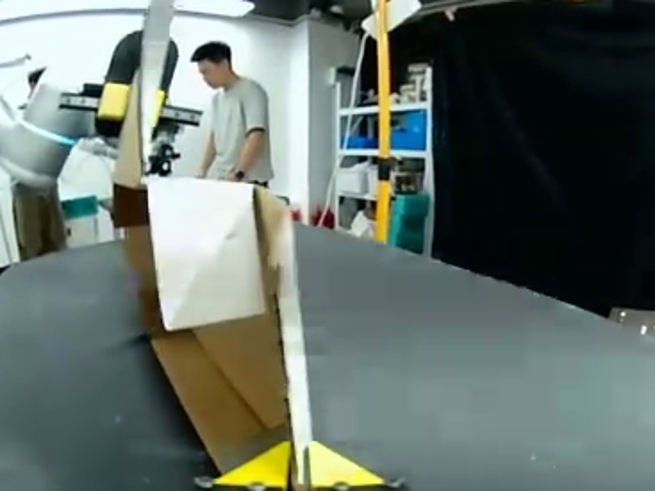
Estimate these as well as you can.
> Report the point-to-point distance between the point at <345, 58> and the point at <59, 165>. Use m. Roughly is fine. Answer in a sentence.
The actual distance between the point at <345, 58> and the point at <59, 165> is close to 3.78 m.
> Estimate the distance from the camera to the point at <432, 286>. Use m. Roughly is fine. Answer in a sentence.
The z-distance from the camera to the point at <432, 286> is 0.49 m.
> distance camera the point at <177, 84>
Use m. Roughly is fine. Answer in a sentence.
In this image, the depth of the point at <177, 84> is roughly 2.93 m.
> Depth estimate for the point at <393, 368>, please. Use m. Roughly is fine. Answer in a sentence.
From the viewpoint of this photo, the point at <393, 368> is 0.28 m away.
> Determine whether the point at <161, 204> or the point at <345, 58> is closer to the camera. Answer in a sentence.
Depth-wise, of the point at <161, 204> and the point at <345, 58>, the nearer is the point at <161, 204>.
